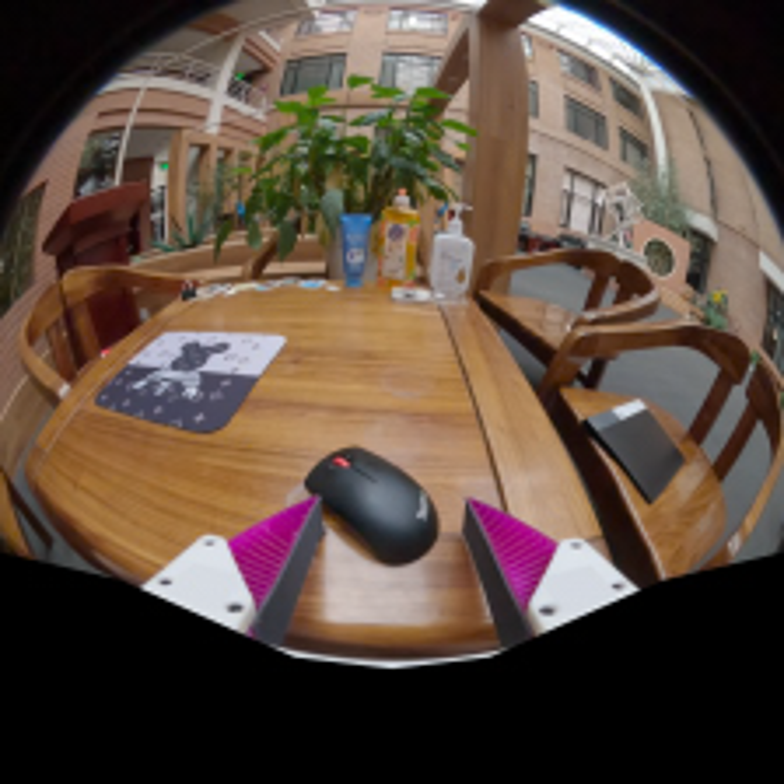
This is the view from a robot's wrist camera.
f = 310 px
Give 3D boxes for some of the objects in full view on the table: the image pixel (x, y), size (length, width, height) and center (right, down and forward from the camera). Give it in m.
1. black computer mouse: [386, 509]; [0.091, 0.048, 0.028]; [-0.012, 0.075, 0.193] m

